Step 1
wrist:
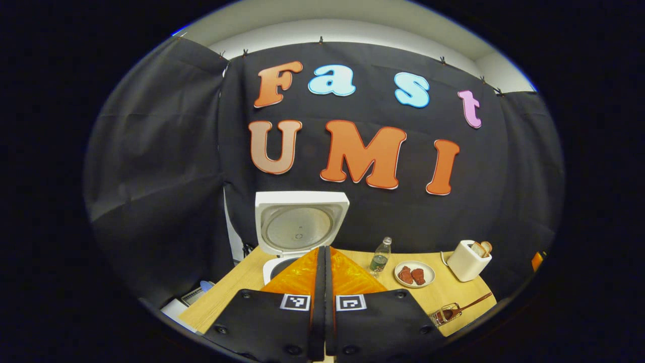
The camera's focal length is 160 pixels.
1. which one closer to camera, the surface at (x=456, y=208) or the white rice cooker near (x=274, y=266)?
white rice cooker near (x=274, y=266)
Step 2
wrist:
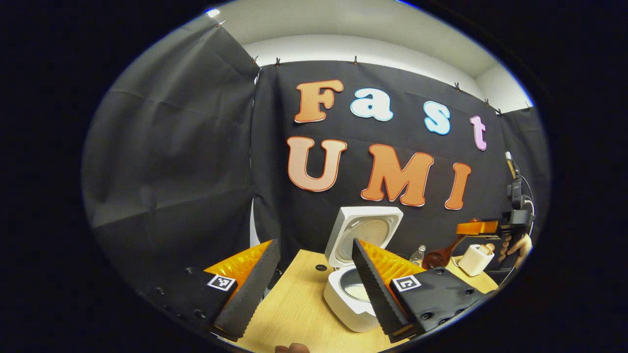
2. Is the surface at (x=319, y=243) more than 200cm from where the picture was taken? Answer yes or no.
No.
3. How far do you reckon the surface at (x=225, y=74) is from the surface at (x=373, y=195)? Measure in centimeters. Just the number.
106.4
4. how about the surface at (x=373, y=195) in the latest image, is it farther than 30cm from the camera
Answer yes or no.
Yes.
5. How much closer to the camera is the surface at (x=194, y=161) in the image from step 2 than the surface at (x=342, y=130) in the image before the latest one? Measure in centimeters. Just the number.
19.1
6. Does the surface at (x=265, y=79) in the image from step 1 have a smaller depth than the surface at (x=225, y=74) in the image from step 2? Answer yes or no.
No.
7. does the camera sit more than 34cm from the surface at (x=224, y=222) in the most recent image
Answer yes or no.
Yes.
